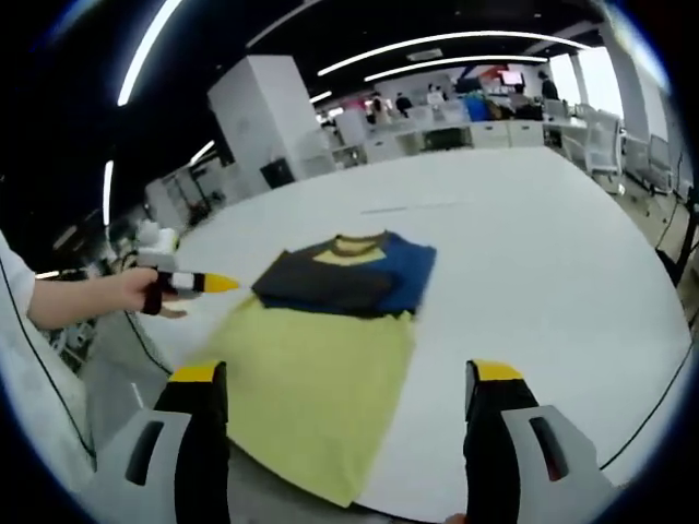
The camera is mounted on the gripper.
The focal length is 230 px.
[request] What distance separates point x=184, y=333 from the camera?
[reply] 43.8 centimetres, roughly.
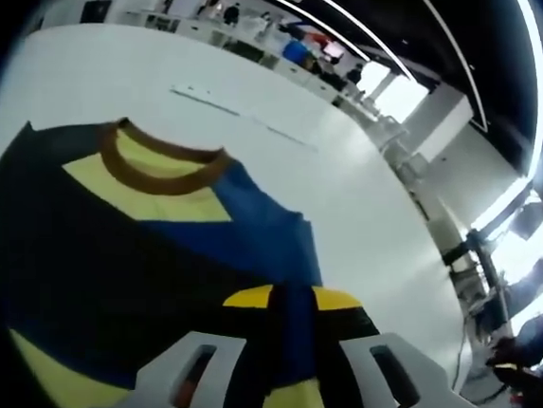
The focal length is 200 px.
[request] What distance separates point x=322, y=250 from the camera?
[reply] 20.4 centimetres, roughly.
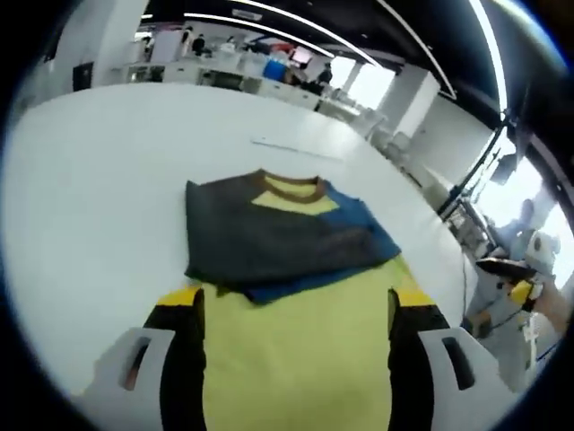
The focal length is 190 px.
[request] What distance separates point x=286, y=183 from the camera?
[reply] 34.0 centimetres, roughly.
